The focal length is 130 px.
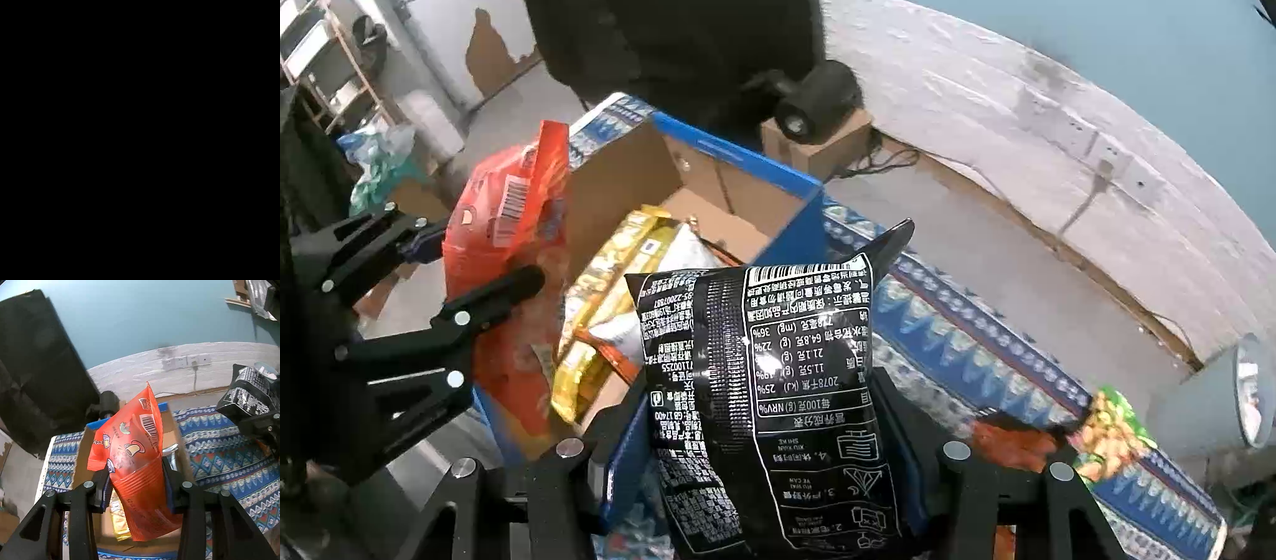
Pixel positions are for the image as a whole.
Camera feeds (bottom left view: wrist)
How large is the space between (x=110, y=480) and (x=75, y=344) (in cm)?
89.4

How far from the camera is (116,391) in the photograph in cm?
97.7

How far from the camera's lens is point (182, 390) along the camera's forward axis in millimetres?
963

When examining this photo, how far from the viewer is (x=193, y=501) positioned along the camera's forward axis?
5.9 centimetres

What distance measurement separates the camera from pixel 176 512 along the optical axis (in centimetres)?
6.3

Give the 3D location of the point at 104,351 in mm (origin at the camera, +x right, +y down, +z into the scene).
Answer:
(-224, -439, 743)

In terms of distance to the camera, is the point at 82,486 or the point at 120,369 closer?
the point at 82,486

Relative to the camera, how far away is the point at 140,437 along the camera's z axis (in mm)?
94

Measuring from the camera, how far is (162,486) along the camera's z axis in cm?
8.8

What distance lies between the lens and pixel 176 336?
667 millimetres

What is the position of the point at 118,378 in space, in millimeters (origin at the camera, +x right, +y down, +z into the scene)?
(-154, -290, 900)

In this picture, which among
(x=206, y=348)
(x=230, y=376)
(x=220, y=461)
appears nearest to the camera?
(x=220, y=461)

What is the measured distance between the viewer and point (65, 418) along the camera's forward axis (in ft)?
1.975

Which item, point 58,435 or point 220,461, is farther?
point 58,435

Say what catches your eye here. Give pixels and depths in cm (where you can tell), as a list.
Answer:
- orange-red snack bag (135, 452): 8.9 cm
- blue patterned cloth (219, 450): 29.1 cm
- open cardboard box (82, 459): 28.5 cm
- black bag (249, 392)

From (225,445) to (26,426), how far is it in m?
0.796

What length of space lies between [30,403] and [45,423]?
13.0cm

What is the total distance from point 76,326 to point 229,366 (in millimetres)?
1089
